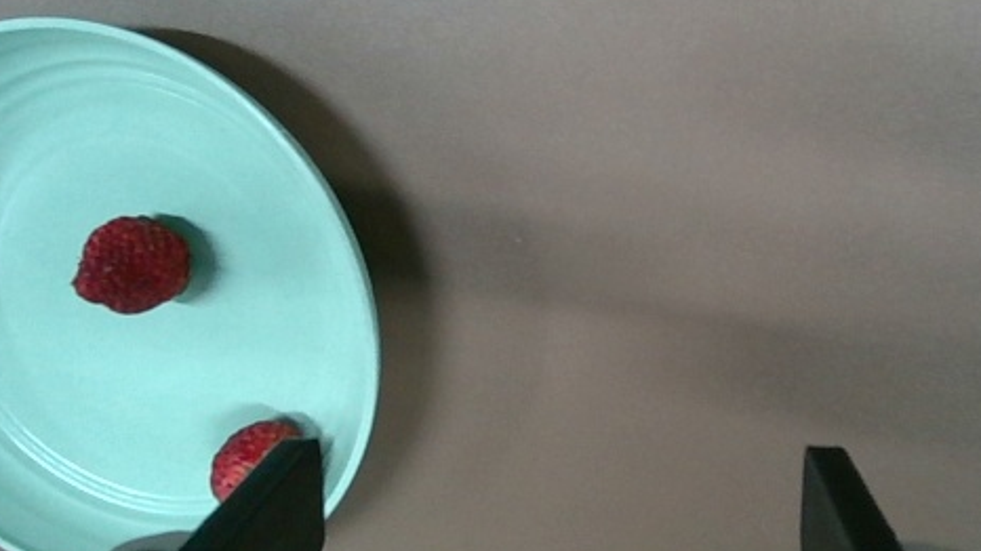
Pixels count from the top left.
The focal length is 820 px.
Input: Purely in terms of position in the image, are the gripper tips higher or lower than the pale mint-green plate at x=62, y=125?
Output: lower
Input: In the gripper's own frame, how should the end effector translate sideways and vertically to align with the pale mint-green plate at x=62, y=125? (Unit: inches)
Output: left by 7.0 inches; up by 2.8 inches
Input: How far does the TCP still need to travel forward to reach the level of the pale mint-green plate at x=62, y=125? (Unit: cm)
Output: 11.6 centimetres
